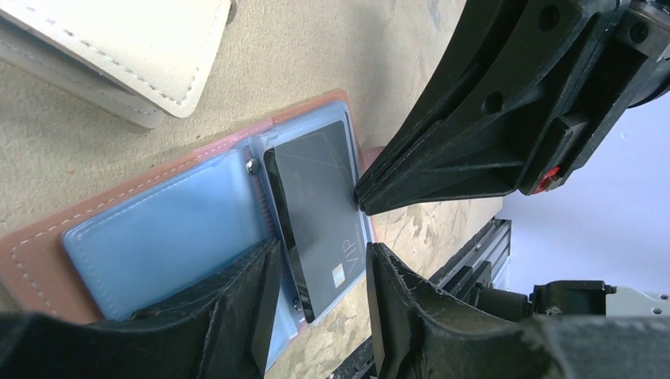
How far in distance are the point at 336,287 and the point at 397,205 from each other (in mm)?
53

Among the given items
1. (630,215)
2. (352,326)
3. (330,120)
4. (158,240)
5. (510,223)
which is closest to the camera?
(158,240)

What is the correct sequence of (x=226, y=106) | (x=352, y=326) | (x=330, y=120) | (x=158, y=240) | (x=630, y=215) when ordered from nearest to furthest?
(x=158, y=240), (x=226, y=106), (x=330, y=120), (x=352, y=326), (x=630, y=215)

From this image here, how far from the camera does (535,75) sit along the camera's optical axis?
12.0cm

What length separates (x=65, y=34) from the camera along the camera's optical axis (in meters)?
0.07

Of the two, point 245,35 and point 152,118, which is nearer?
point 152,118

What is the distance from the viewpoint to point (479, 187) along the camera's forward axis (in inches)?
7.07

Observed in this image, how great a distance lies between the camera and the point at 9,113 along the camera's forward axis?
8.3 centimetres

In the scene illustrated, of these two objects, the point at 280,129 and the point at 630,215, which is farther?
the point at 630,215

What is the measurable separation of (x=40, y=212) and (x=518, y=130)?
17.8 cm

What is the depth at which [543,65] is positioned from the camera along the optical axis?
11.7 cm

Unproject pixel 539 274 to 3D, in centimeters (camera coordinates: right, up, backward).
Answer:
(38.5, -16.1, -65.2)

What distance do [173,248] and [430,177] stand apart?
11.9 cm

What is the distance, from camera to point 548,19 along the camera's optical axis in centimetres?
11.4

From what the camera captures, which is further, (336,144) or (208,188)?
(336,144)

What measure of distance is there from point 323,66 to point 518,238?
62.6 cm

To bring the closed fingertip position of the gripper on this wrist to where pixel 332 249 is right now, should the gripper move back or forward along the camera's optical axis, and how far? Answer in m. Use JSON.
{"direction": "forward", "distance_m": 0.023}

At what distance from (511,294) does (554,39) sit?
0.37 meters

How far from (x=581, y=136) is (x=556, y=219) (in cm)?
56.0

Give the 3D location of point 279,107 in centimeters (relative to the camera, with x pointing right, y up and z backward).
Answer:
(-2.8, 3.8, -15.6)

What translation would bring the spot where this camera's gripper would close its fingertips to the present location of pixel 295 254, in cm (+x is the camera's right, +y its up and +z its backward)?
(-1.2, -0.4, -0.3)

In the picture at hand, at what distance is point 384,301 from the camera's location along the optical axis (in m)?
0.11

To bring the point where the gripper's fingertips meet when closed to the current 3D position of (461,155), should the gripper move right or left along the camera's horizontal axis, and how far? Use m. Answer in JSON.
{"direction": "right", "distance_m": 0.066}

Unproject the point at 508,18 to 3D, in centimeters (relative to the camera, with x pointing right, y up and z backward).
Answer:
(6.6, 6.7, -13.1)

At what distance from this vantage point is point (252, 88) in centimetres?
14.3

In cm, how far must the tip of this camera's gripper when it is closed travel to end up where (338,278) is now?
3.6

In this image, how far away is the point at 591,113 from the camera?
0.456 ft
